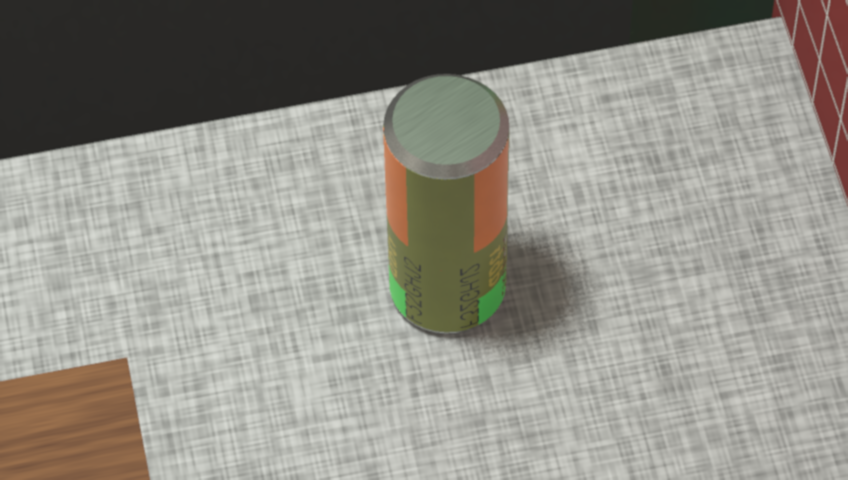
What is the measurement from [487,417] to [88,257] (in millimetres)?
201

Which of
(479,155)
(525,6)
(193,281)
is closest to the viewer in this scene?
(479,155)

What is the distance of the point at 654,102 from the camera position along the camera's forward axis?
144.3 centimetres

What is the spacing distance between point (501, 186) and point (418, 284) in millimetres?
72

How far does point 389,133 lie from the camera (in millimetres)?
1275

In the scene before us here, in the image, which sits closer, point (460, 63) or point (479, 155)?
point (479, 155)

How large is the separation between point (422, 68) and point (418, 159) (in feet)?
2.287

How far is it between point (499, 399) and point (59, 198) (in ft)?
0.755

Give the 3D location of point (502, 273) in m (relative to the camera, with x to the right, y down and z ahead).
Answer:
(0.035, 0.015, 1.359)

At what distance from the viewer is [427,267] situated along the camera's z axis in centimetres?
132.7

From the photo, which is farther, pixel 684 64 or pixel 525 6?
pixel 525 6

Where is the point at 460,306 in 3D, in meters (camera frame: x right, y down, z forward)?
(0.016, 0.029, 1.353)

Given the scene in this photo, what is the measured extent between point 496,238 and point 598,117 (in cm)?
13.7

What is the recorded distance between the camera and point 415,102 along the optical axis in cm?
128.1

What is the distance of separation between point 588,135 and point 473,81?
0.157 m

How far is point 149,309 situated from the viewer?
1384mm

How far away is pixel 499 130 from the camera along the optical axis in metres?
1.273

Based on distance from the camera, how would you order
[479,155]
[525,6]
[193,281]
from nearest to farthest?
[479,155] → [193,281] → [525,6]

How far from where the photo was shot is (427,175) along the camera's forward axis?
4.152ft

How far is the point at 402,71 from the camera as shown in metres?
1.956

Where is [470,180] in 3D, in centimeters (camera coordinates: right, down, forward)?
(1.9, -2.5, 127.0)

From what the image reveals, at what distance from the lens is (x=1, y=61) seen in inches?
73.13
